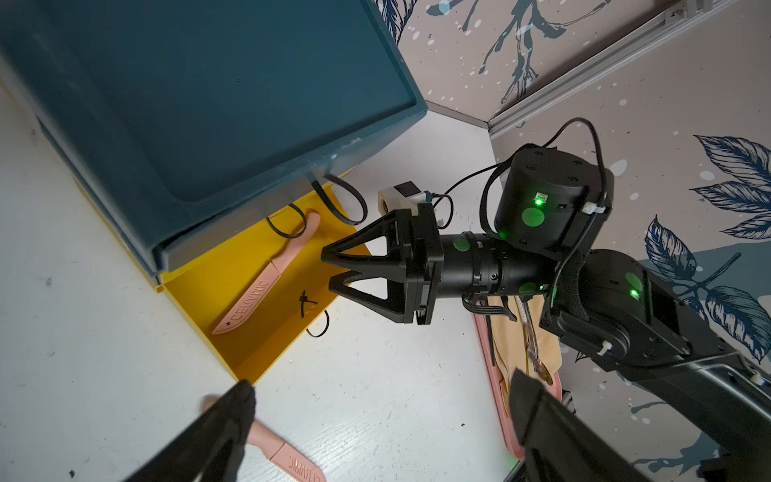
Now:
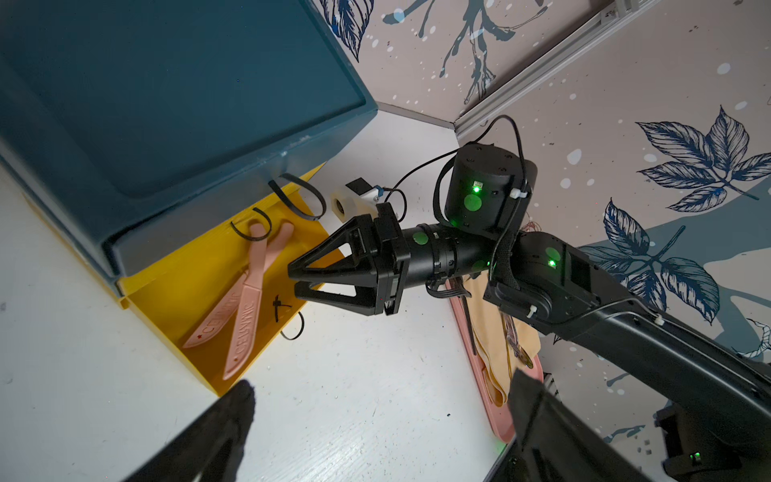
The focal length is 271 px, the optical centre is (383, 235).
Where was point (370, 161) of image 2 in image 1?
[402, 158]
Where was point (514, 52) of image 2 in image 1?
[561, 51]
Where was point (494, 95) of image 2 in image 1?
[535, 95]
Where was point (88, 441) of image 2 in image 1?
[120, 418]
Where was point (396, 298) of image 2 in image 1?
[427, 308]
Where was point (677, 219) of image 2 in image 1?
[732, 245]
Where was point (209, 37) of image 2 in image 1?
[265, 28]
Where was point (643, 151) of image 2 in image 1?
[699, 167]
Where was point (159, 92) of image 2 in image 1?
[214, 86]
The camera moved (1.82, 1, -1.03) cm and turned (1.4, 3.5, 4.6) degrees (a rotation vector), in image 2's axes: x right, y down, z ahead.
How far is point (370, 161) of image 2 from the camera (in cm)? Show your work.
Match in image 1: (402, 158)
Lens distortion: small
Corrected for the turn = (402, 158) rotated by (-1.4, -3.5, -4.6) degrees = (379, 165)
Parallax in x = 379 - 370 = 9 px, too small to triangulate
Depth by eye ≈ 53.2 cm
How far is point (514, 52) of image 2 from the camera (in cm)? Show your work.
Match in image 1: (561, 51)
Lens distortion: small, but non-square pixels can throw off triangulation
Depth by eye ≈ 67.2 cm
